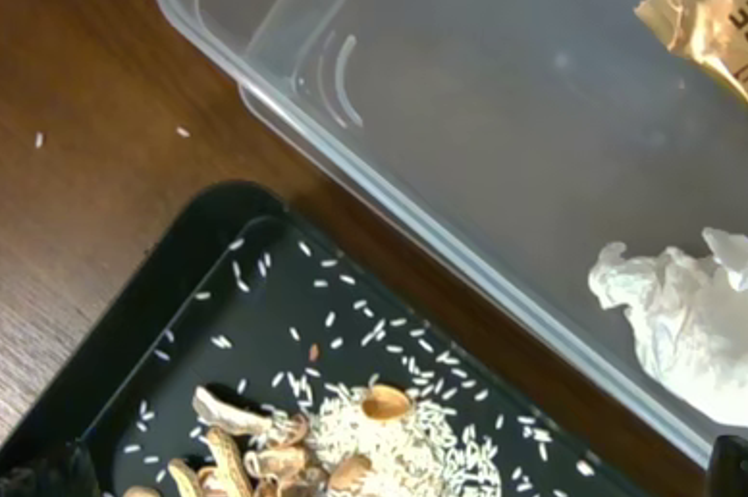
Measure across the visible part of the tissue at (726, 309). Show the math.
Physical size ≈ 6.4 cm
Edge pixels: (716, 420), (733, 234)
Size in the image = √((733 − 716)² + (420 − 234)²) = 187 px
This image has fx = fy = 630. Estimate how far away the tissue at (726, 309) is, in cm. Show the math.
Distance from the camera = focal length × physical size ÷ size in the image = 630 × 6.4 ÷ 187 = 21.6 cm
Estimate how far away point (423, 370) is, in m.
0.265
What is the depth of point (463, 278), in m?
0.267
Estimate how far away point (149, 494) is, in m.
0.274
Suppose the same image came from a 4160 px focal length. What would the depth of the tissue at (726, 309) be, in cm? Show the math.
Distance from the camera = focal length × physical size ÷ size in the image = 4160 × 6.4 ÷ 187 = 142.4 cm
